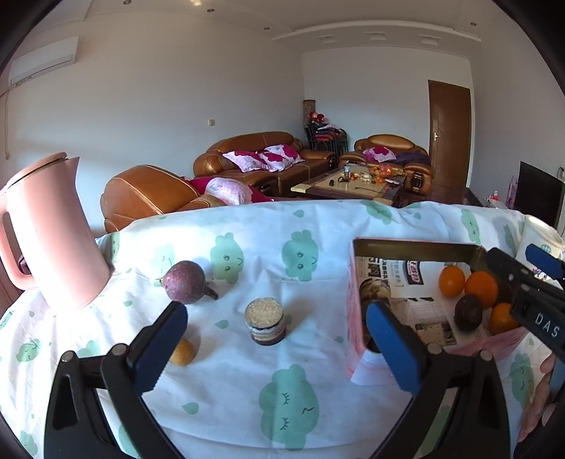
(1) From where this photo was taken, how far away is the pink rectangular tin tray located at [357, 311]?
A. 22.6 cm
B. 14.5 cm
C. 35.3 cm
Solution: B. 14.5 cm
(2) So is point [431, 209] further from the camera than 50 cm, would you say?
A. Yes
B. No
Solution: B. No
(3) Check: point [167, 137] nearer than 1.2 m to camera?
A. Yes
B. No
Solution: B. No
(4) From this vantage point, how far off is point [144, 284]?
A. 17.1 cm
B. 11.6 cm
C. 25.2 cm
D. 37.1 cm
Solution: C. 25.2 cm
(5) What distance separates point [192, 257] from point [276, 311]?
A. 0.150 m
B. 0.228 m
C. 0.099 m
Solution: A. 0.150 m
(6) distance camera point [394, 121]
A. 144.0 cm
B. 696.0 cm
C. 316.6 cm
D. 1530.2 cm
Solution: C. 316.6 cm
